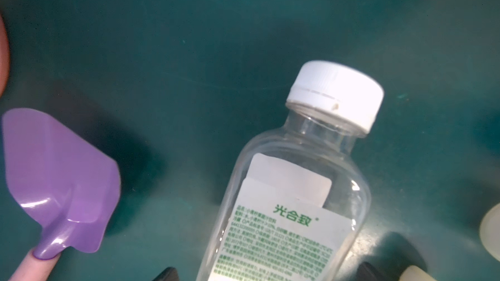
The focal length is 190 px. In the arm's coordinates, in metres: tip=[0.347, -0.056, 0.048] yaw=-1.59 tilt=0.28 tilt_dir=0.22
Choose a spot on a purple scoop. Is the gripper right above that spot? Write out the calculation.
Purple scoop: pixel (62, 177)
Going straight down, the gripper lands at: (262, 273)
Offset right in the picture ≈ -0.127 m
Offset up in the picture ≈ 0.040 m
Picture right, in the arm's axes = (cos(yaw), sin(yaw)) = (cos(-1.59), sin(-1.59)) = (-0.019, -1.000)
Picture up, in the arm's axes = (-sin(yaw), cos(yaw)) = (1.000, -0.019)
Move = offset right × picture right + offset up × picture up = -0.127 × (-0.019, -1.000) + 0.040 × (1.000, -0.019) = (0.042, 0.126) m
Goal = tip + move = (0.347, -0.056) + (0.042, 0.126) = (0.389, 0.070) m
Distance to move = √(0.042² + 0.126²) = 0.133 m
Lined up (within 0.02 m)? 0.133 ≥ 0.02, so no
